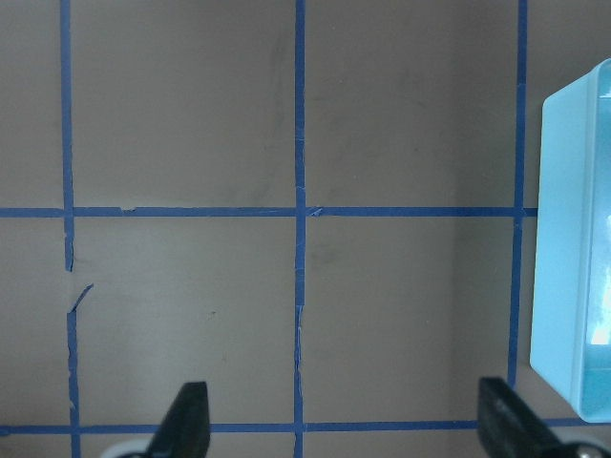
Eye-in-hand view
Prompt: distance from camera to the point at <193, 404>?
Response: Maybe 12.8 centimetres.

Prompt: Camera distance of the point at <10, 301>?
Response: It's roughly 47.1 centimetres from the lens.

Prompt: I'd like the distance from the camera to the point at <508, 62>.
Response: Approximately 46.8 centimetres.

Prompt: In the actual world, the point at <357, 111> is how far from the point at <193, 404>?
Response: My estimate is 39.0 centimetres.

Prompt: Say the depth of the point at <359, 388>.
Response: Roughly 48.9 centimetres.

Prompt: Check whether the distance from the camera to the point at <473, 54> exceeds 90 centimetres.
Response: no

